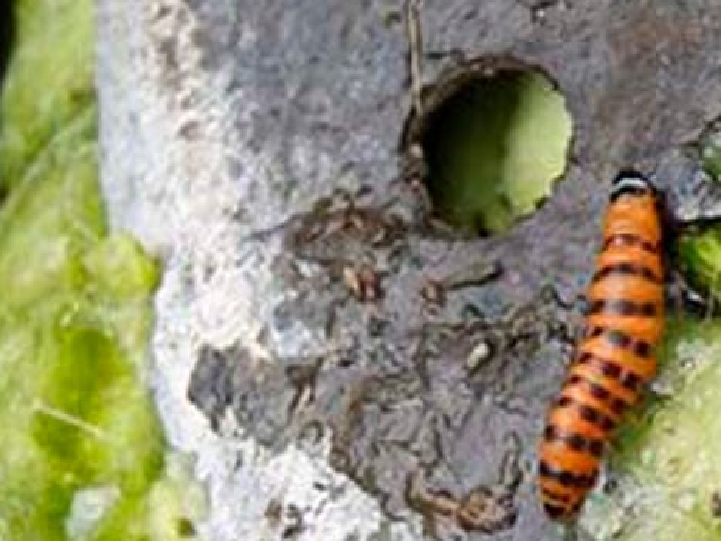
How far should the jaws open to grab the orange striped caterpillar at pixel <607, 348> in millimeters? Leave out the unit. 6
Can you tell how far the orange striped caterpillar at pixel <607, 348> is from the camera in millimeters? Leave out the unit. 318
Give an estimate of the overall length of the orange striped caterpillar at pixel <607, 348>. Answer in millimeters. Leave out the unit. 27
